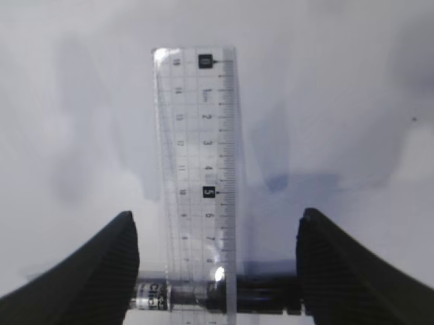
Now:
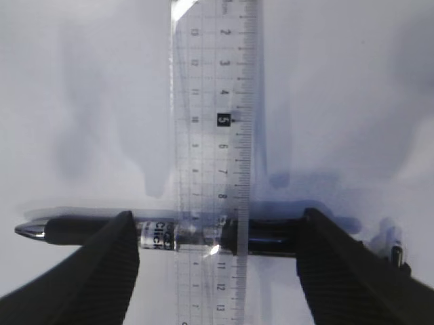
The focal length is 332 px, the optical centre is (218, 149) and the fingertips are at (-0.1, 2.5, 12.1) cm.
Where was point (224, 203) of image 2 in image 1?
[213, 267]
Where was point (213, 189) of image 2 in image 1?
[202, 254]
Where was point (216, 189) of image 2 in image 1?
[205, 254]
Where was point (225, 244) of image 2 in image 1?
[215, 304]
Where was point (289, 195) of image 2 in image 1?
[274, 254]
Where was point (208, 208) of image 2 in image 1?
[198, 271]
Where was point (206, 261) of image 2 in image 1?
[198, 320]
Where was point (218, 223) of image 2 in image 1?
[208, 285]
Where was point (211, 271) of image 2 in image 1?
out of view
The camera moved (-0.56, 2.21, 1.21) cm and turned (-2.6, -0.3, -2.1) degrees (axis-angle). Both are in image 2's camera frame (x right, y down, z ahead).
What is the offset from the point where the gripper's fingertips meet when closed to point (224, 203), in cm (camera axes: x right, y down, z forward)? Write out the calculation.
In image 1: (213, 267)
Lens distortion: small
Without the rotation = (213, 267) rotated by (2.6, 0.3, 2.1) degrees = (211, 250)
Parallax in y = 250 - 203 = 47 px
Pixels from centre = 250 - 149 = 101 px
Depth = (focal length * move down - pixels from centre * move ahead) / parallax = (332 * 2.21 - 101 * 1.21) / 47 = (733.72 - 122.21) / 47 = 611.51 / 47 = 13.0 cm
Right of the camera = (x - centre x) * depth / focal length = (224 - 218) * 13.0 / 332 = 0.2 cm
Down from the camera = (y - centre y) * depth / focal length = (203 - 149) * 13.0 / 332 = 2.1 cm
From the fingertips = (right, down, depth) - fingertips = (0.2, 2.1, 13.0) - (-0.1, 2.5, 12.1) = (0.3, -0.4, 0.9) cm
Between the fingers? maybe
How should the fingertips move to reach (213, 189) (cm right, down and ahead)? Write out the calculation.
In image 1: (202, 254)
Lens distortion: small
Without the rotation = (202, 254) rotated by (2.6, 0.3, 2.1) degrees = (200, 237)
Parallax in y = 237 - 189 = 48 px
Pixels from centre = 237 - 149 = 88 px
Depth = (focal length * move down - pixels from centre * move ahead) / parallax = (332 * 2.21 - 88 * 1.21) / 48 = (733.72 - 106.48) / 48 = 627.24 / 48 = 13.1 cm
Right of the camera = (x - centre x) * depth / focal length = (213 - 218) * 13.1 / 332 = -0.2 cm
Down from the camera = (y - centre y) * depth / focal length = (189 - 149) * 13.1 / 332 = 1.6 cm
From the fingertips = (right, down, depth) - fingertips = (-0.2, 1.6, 13.1) - (-0.1, 2.5, 12.1) = (-0.1, -0.9, 1.0) cm
Between the fingers? maybe
